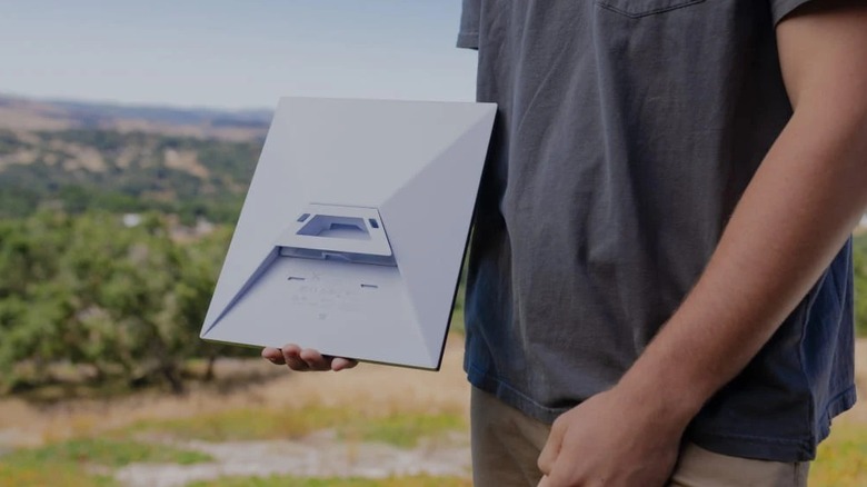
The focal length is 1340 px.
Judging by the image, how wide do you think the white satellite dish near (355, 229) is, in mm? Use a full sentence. Width-wise, the white satellite dish near (355, 229) comes in at 286 millimetres.
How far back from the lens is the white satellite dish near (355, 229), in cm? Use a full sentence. In this image, the depth of the white satellite dish near (355, 229) is roughly 161.3 centimetres.
